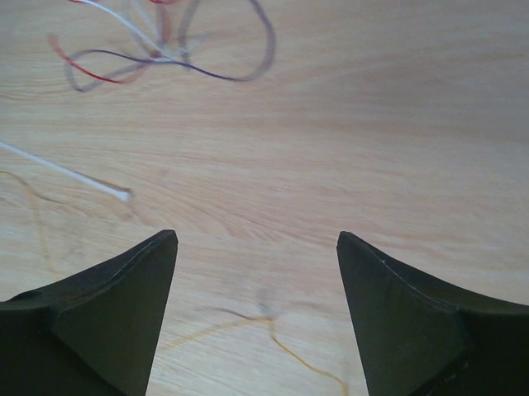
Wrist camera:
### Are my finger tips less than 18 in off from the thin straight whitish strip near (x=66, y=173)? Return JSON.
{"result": true}

